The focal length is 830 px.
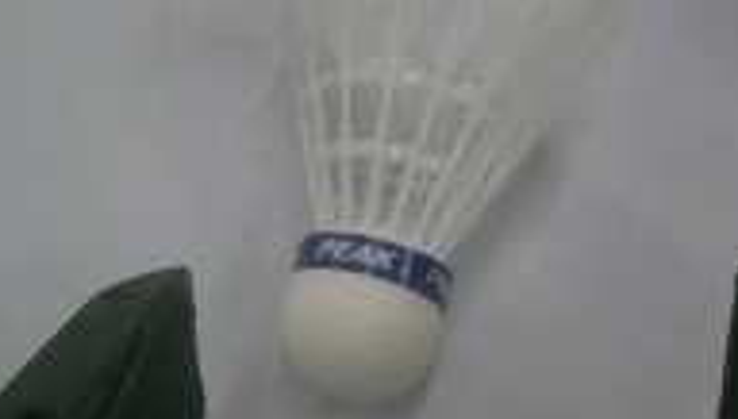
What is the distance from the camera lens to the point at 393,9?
0.13m

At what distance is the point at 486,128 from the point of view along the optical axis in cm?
13.4

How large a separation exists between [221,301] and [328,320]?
2.7cm

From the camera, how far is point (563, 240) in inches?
6.68

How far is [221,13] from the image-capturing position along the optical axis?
0.18 meters

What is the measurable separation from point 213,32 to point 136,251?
0.06 metres

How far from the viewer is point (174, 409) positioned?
87mm

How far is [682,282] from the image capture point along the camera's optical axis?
171 millimetres

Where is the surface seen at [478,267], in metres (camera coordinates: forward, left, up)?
(0.161, -0.021, -0.011)

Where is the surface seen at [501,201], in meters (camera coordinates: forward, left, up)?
(0.171, -0.027, 0.001)

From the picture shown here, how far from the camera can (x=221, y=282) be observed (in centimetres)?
14.5

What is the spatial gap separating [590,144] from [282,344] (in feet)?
0.29

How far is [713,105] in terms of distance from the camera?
204mm

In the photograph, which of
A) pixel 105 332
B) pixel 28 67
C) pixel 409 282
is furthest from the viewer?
pixel 28 67

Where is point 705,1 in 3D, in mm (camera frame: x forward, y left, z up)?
(227, -91, 56)

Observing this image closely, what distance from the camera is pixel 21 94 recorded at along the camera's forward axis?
0.16 meters

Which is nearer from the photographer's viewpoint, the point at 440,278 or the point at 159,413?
the point at 159,413

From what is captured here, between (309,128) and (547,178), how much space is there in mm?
62

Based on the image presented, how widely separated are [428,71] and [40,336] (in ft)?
0.24

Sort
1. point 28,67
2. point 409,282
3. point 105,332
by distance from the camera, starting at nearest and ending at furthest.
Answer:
1. point 105,332
2. point 409,282
3. point 28,67

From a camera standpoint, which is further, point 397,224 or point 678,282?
point 678,282

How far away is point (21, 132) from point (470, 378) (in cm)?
9.2
